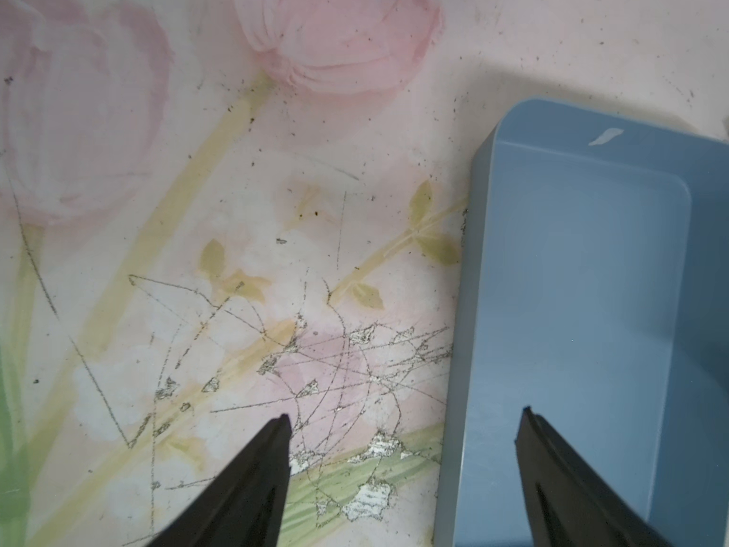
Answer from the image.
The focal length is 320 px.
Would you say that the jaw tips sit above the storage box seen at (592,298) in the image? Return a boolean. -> False
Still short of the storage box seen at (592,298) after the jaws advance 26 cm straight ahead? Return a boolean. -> False
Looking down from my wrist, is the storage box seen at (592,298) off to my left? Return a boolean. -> False
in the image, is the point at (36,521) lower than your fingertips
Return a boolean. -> True
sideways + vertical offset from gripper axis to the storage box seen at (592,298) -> 12.4 cm right; 3.1 cm down
